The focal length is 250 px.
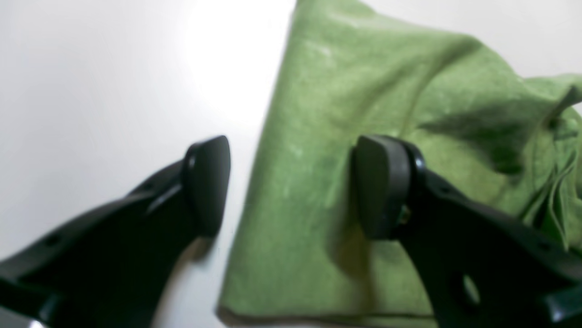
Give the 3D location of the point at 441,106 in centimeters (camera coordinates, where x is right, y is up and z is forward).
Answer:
(7.6, 3.1, 12.8)

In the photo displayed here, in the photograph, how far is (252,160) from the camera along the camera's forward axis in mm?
121

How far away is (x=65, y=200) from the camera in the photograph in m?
0.098

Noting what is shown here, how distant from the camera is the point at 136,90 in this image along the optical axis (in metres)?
0.110

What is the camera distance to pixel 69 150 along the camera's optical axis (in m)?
0.100

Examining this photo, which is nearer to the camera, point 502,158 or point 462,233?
point 462,233

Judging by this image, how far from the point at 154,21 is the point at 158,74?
1.03 inches

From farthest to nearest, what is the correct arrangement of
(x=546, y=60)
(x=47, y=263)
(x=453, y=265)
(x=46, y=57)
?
(x=546, y=60) → (x=46, y=57) → (x=453, y=265) → (x=47, y=263)

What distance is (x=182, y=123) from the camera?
4.47 inches

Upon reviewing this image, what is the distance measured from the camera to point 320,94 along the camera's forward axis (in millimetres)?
109

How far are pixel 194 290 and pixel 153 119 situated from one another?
0.256 ft

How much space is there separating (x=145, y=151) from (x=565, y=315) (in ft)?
0.444

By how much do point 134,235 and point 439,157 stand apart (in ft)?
0.458

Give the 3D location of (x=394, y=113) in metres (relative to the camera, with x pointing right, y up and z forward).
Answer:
(0.049, 0.027, 0.123)

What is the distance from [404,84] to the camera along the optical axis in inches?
4.87

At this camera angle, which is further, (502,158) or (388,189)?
(502,158)

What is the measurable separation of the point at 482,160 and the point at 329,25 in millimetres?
113

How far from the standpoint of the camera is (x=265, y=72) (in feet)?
0.428

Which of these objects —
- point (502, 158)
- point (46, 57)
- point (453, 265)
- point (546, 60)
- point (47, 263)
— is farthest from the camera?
point (546, 60)

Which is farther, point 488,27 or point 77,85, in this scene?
point 488,27

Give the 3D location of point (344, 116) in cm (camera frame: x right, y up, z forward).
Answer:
(2.2, 2.3, 11.3)

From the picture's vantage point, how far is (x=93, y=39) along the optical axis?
106 millimetres

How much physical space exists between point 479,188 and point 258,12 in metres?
0.156
